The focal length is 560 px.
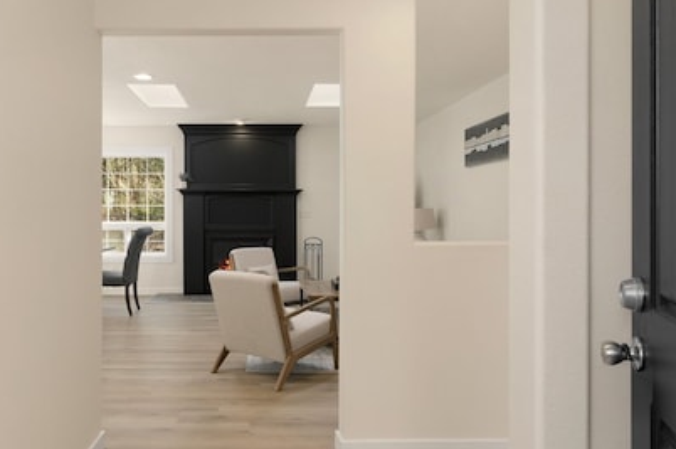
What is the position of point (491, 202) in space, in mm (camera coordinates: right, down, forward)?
(1483, -218, 5728)

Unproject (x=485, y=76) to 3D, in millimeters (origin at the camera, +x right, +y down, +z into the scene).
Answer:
(1272, -1307, 5113)

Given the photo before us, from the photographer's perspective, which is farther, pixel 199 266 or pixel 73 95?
pixel 199 266

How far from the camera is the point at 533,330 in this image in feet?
4.13

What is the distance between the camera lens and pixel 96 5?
8.48 feet

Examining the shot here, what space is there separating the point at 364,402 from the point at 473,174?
3.86m

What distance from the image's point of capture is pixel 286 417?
10.9 ft

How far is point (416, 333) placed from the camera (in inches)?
111

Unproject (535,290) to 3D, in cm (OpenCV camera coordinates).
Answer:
(41, 14, 124)

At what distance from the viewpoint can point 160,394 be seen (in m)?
3.66

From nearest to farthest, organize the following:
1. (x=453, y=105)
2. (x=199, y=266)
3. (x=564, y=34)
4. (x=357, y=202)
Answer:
(x=564, y=34), (x=357, y=202), (x=453, y=105), (x=199, y=266)

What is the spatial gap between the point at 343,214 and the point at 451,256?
568 mm

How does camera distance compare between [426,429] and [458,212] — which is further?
[458,212]

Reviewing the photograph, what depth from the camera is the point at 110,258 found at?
800 cm

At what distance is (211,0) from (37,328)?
5.64 ft

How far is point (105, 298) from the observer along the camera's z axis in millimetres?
7549

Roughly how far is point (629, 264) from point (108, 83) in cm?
539

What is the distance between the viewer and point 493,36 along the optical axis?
386 centimetres

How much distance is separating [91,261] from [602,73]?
2285mm

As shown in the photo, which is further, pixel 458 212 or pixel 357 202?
pixel 458 212

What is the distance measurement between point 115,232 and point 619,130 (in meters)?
8.21

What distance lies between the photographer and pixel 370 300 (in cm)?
280

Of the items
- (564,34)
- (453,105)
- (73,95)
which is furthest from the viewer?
(453,105)
